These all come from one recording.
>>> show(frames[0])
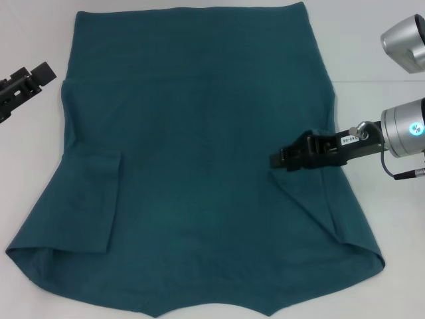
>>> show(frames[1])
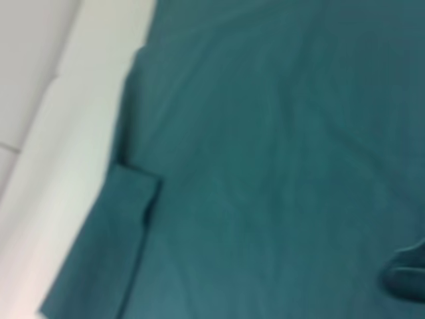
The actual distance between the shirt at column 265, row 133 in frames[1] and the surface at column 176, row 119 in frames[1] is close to 5.3 inches.
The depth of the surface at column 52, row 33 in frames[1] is 30.7 inches.
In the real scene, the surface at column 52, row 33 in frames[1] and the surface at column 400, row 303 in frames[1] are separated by 29.9 inches, point to point.
